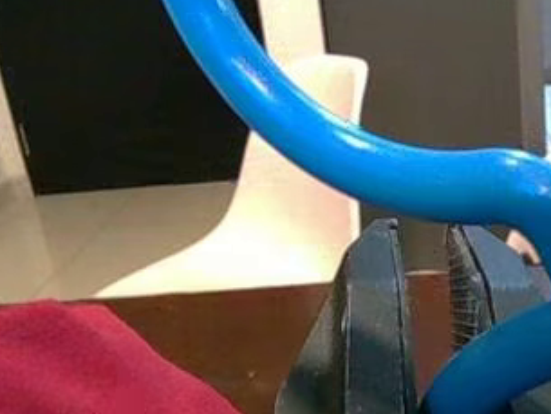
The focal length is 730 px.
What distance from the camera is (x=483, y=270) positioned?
0.085 meters

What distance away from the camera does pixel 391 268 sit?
0.294 feet

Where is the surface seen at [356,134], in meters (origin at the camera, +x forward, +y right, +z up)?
(0.066, 0.007, 0.007)

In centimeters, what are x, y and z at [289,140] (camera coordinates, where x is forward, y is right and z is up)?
(6.6, 0.1, 0.6)

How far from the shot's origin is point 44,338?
0.203 metres

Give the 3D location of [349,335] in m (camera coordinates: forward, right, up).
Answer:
(0.077, 0.008, -0.013)

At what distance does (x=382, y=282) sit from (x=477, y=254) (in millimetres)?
13

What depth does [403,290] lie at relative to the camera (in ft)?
0.286

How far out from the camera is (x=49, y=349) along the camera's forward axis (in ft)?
0.660

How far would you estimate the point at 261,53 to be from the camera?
68mm

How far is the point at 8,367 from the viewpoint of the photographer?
18.5cm

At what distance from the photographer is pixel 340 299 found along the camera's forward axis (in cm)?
8.5

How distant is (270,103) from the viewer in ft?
0.218
